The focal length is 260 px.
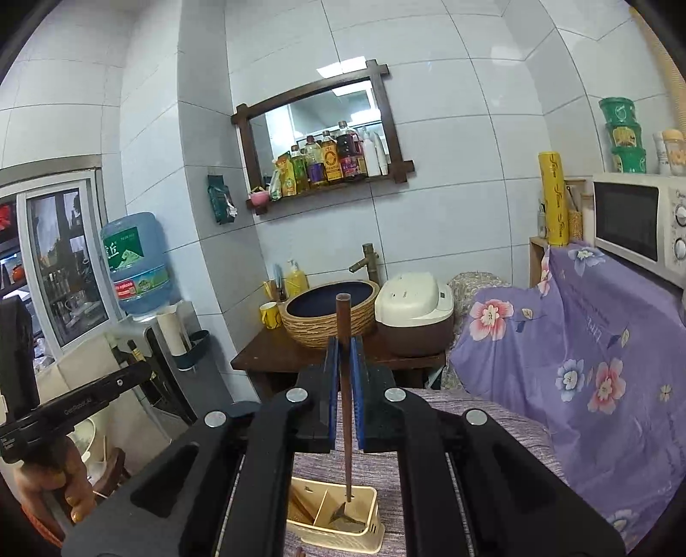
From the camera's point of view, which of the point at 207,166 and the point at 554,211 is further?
the point at 207,166

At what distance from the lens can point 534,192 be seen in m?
0.90

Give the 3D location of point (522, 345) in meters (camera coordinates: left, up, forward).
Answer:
(-0.502, -0.196, 0.603)

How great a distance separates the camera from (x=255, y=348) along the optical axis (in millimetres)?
1007

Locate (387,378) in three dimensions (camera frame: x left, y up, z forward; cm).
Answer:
(-1.6, -3.7, 9.1)

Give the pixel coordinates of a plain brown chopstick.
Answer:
(344, 386)

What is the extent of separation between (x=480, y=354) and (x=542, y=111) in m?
1.10

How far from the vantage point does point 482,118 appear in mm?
854

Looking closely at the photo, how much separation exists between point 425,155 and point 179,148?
0.98 m

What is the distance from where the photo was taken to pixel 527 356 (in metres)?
0.60

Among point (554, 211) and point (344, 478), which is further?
point (554, 211)

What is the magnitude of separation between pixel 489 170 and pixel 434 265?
1.613 feet

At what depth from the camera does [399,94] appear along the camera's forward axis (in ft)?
2.98

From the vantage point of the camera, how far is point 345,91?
0.95 meters

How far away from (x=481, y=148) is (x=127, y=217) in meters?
1.42

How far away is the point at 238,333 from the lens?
3.335 feet

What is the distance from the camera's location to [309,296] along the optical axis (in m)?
1.11
